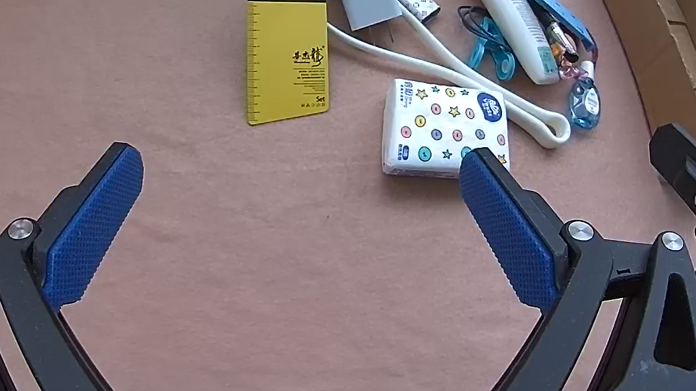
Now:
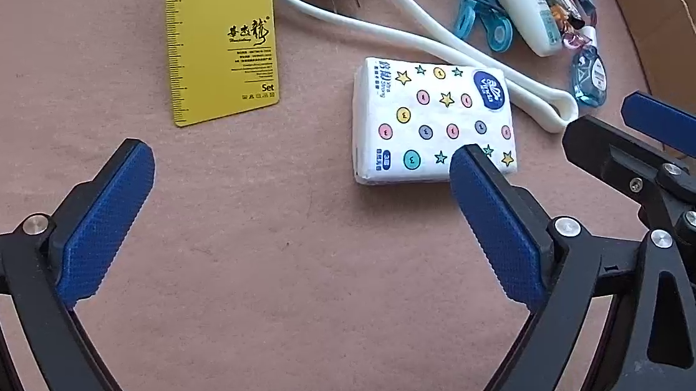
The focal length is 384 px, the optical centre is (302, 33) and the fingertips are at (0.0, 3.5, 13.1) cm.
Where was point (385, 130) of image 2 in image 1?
[405, 130]
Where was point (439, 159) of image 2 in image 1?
[445, 155]
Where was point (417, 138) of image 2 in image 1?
[429, 138]
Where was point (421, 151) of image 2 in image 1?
[432, 148]
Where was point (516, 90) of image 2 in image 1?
[514, 110]
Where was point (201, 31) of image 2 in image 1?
[273, 54]
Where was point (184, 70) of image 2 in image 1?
[258, 82]
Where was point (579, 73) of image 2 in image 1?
[574, 100]
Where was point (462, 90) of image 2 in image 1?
[467, 105]
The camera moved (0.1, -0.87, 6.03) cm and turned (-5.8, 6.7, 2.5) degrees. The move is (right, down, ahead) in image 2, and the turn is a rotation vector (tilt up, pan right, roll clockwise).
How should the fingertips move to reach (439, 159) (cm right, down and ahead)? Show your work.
In image 1: (445, 155)
Lens distortion: large, but it has little effect on this depth
With the camera's turn undone = (445, 155) rotated by (5.8, -6.7, -2.5) degrees = (397, 105)
Disparity in y = 105 − 159 = -54 px
Pixels from centre = 105 − 33 = 72 px
Depth = (focal length × move down − pixels from centre × move ahead) / disparity = (384 × (-0.87) − 72 × 6.03) / (-54) = (-334.08 − 434.16) / (-54) = -768.24 / (-54) = 14.2 cm
Right of the camera ≈ 5.5 cm
Down from the camera ≈ 5.1 cm
From the fingertips = (right, down, depth) − fingertips = (5.5, 5.1, 14.2) − (0.0, 3.5, 13.1) = (5.5, 1.6, 1.1) cm
Would the fingertips close on that exact spot? no
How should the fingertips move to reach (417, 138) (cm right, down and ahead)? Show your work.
In image 1: (429, 138)
Lens distortion: small
With the camera's turn undone = (429, 138) rotated by (5.8, -6.7, -2.5) degrees = (382, 90)
Disparity in y = 90 − 138 = -48 px
Pixels from centre = 90 − 33 = 57 px
Depth = (focal length × move down − pixels from centre × move ahead) / disparity = (384 × (-0.87) − 57 × 6.03) / (-48) = (-334.08 − 343.71) / (-48) = -677.79 / (-48) = 14.1 cm
Right of the camera ≈ 4.5 cm
Down from the camera ≈ 4.1 cm
From the fingertips = (right, down, depth) − fingertips = (4.5, 4.1, 14.1) − (0.0, 3.5, 13.1) = (4.5, 0.6, 1.0) cm
Would the fingertips close on that exact spot? maybe
